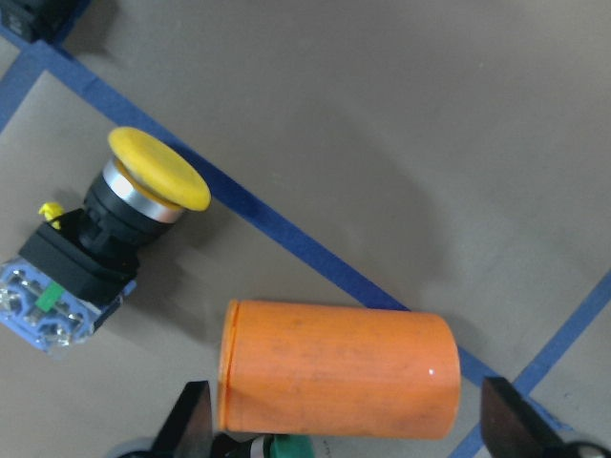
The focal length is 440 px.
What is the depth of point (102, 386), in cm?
18.5
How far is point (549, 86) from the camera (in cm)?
17.8
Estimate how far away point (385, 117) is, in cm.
17.5
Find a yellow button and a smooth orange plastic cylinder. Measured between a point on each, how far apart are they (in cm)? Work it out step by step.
Yellow button: at (156, 166), depth ≈ 14.2 cm
Smooth orange plastic cylinder: at (306, 369), depth ≈ 14.5 cm
Offset in the image plane ≈ 8.2 cm
Depth offset = 14.5 − 14.2 = 0.3 cm
Straight-line distance = √(offset in the image plane² + depth offset²) = √(8.2² + 0.3²) = 8.2 cm
